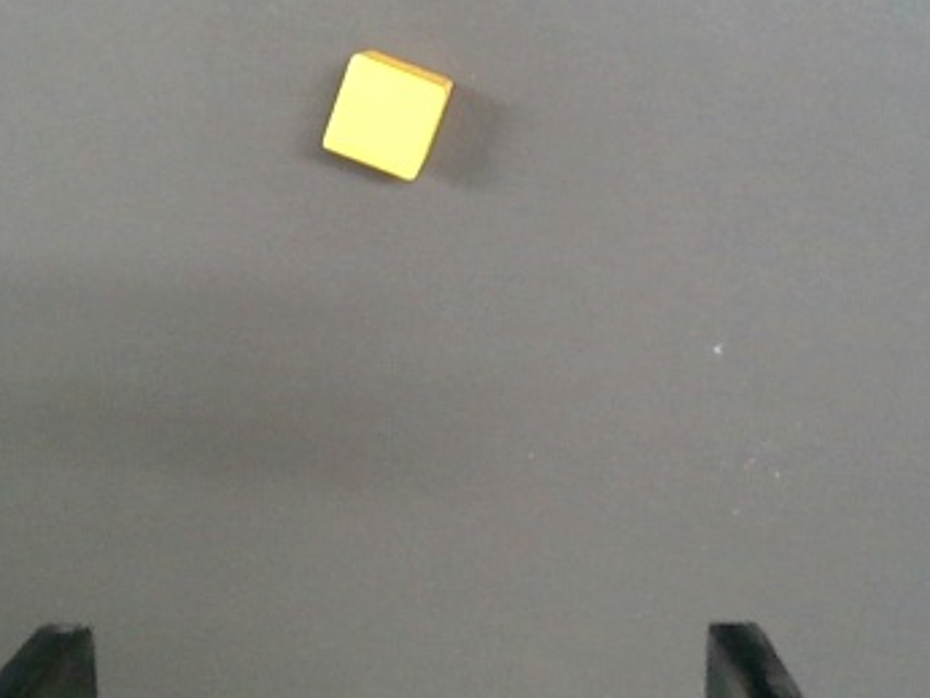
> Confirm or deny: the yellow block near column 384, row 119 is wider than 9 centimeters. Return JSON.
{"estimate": false}
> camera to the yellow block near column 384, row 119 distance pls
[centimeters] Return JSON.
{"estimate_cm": 52.3}
